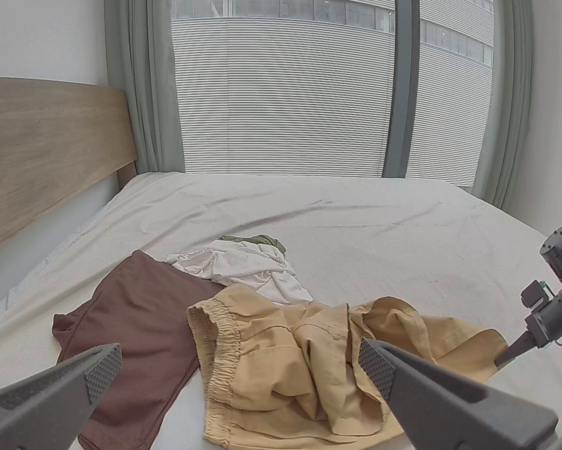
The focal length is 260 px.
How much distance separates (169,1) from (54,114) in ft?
2.878

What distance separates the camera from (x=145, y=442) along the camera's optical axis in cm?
20.7

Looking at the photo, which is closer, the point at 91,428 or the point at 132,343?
the point at 91,428

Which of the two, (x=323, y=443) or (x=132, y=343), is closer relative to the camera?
(x=323, y=443)

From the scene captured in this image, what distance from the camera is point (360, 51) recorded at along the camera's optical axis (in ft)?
4.458

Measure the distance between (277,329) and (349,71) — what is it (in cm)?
157.0

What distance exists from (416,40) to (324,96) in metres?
0.682

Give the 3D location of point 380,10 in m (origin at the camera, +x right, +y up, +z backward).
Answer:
(0.669, 1.298, -1.268)

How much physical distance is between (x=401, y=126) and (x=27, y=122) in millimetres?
1813

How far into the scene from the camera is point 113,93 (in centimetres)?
94.9

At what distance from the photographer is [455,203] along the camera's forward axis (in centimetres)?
118.4

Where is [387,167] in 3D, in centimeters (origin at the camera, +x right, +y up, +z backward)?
(72.5, 37.5, -167.2)

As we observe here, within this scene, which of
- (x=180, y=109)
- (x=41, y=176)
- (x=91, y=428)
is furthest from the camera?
(x=180, y=109)

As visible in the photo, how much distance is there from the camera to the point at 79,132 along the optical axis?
2.312 feet

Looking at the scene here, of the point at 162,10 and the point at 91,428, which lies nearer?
the point at 91,428

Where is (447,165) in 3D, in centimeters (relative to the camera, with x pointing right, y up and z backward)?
(119.6, 40.4, -167.7)

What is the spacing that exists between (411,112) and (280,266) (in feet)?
4.690

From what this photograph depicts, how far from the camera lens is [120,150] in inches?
40.88

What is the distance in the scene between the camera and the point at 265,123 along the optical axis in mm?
1427

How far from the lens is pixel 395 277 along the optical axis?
0.606m

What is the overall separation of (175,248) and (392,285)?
54.0 cm

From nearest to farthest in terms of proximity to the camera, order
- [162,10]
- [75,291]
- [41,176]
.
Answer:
[75,291]
[41,176]
[162,10]

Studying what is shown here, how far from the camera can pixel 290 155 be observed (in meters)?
1.529
